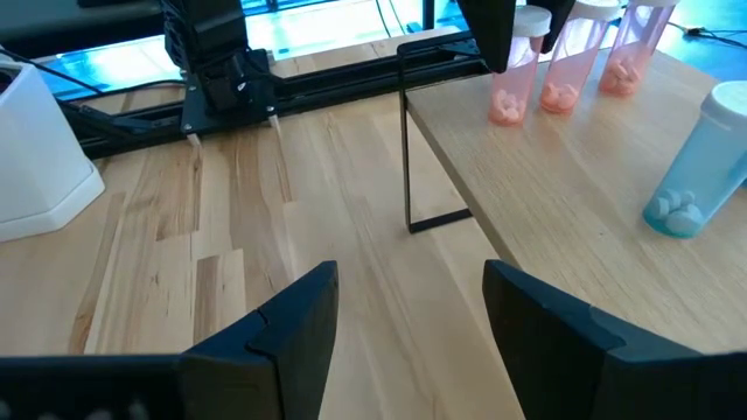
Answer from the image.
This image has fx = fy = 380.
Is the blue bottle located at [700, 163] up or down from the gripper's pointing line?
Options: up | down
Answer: up
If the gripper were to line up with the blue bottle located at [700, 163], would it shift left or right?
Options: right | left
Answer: right
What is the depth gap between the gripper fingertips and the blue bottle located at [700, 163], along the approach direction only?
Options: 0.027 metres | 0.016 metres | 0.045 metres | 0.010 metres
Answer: 0.045 metres
